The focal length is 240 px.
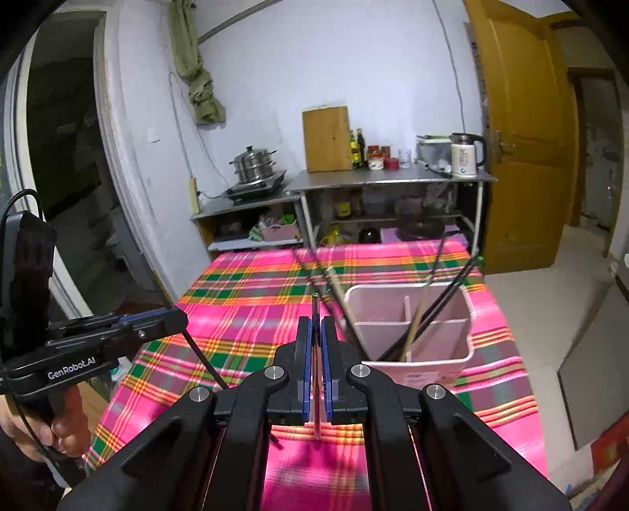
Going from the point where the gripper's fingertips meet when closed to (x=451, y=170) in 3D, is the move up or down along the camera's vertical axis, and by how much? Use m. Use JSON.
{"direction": "up", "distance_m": 0.555}

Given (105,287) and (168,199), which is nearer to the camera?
(168,199)

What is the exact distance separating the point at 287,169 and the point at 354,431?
1.681 meters

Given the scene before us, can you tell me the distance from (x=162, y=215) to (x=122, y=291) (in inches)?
65.07

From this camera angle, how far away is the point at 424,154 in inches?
51.38

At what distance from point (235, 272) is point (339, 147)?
46.08 inches

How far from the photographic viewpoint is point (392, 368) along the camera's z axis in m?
0.230

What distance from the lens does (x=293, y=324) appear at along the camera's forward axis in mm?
457

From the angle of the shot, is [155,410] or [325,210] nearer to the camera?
[155,410]

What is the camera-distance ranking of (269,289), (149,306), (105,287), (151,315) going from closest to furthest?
(151,315) < (269,289) < (149,306) < (105,287)

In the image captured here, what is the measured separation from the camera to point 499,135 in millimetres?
915

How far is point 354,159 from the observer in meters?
1.476

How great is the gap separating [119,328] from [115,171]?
142.4 cm

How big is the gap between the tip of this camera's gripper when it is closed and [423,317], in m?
0.164

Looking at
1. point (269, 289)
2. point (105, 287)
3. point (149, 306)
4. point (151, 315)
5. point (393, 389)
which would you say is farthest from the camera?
point (105, 287)

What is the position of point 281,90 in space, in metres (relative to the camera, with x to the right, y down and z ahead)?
(-0.219, -1.197, 1.342)

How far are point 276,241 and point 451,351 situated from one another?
1.263 metres

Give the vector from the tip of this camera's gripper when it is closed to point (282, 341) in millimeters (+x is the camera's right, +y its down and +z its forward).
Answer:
(-56, 104, 292)

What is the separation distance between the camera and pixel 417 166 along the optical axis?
4.525ft

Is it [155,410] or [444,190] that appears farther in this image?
[444,190]

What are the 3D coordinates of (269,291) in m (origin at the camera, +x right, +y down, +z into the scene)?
(-0.101, 0.064, 0.560)

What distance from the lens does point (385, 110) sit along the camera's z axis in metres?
1.306

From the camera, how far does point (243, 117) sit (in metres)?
1.477

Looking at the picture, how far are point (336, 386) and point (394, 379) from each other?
209 millimetres

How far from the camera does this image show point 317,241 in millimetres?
1547

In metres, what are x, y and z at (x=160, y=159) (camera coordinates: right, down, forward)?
(-0.896, -0.614, 1.114)

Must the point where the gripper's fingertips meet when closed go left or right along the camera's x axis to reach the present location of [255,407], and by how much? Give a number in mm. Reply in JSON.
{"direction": "left", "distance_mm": 18}
